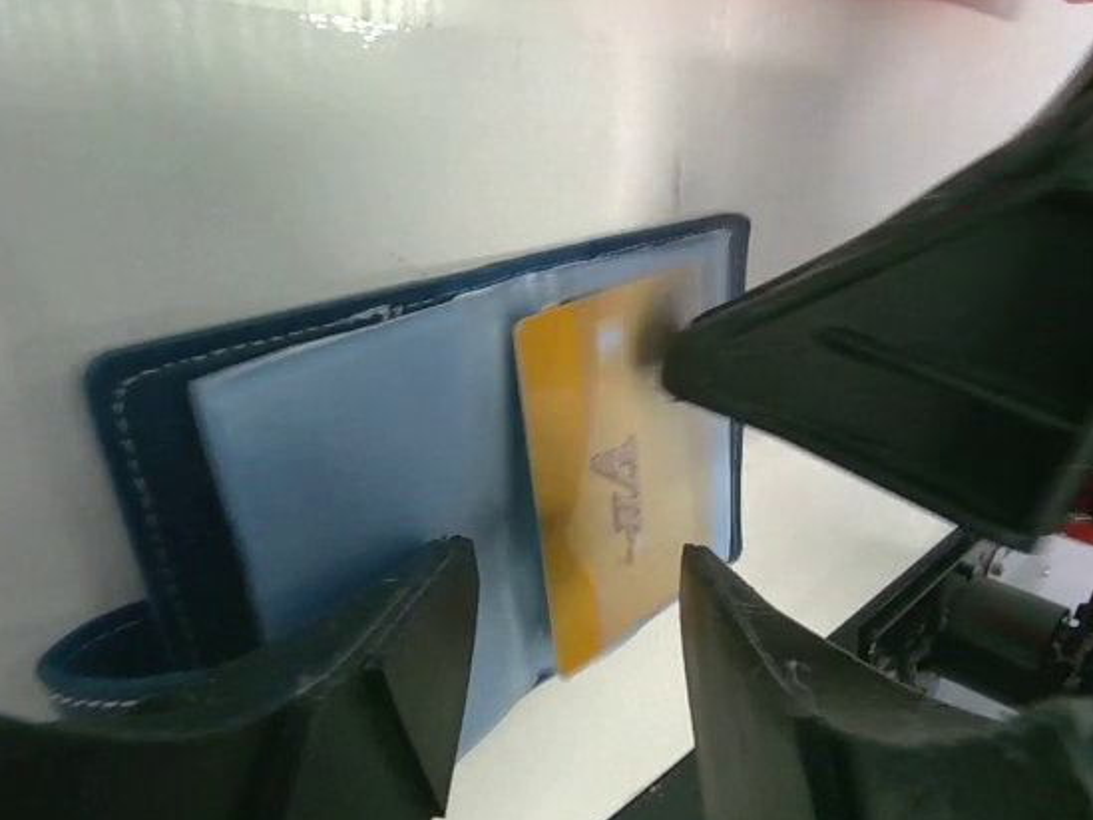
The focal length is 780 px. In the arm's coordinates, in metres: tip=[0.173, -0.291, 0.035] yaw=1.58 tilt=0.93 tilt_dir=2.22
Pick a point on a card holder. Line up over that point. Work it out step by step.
Card holder: at (180, 401)
Where the gripper would land: (505, 519)
Gap right in the image ≈ -0.056 m
Gap up in the image ≈ 0.038 m
Image right, in the arm's axes = (cos(yaw), sin(yaw)) = (cos(1.58), sin(1.58)) = (-0.009, 1.000)
Image up, in the arm's axes = (-sin(yaw), cos(yaw)) = (-1.000, -0.009)
Move = gap right × image right + gap up × image up = -0.056 × (-0.009, 1.000) + 0.038 × (-1.000, -0.009) = (-0.037, -0.056) m
Target = tip + move = (0.173, -0.291) + (-0.037, -0.056) = (0.136, -0.347) m
Distance to move = √((-0.037)² + (-0.056)²) = 0.067 m
Lined up before the move (within 0.02 m)? 0.067 ≥ 0.02, so no
